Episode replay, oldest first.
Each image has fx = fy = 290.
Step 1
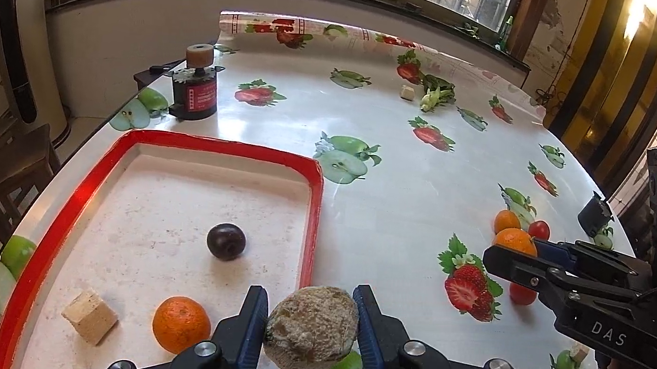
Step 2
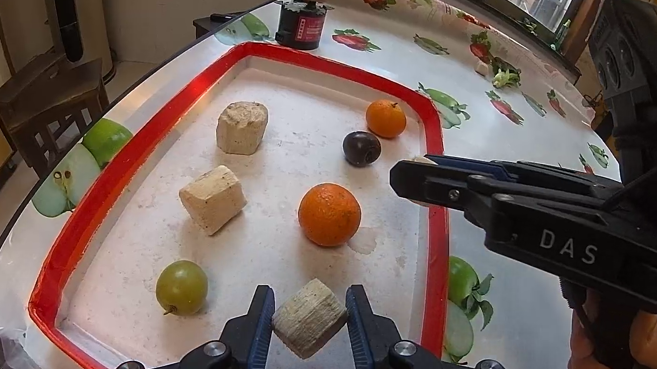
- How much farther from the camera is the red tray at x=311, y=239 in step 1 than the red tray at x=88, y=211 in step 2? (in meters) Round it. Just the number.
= 0.08
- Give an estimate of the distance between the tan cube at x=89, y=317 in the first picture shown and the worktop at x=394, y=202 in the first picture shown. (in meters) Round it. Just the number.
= 0.29
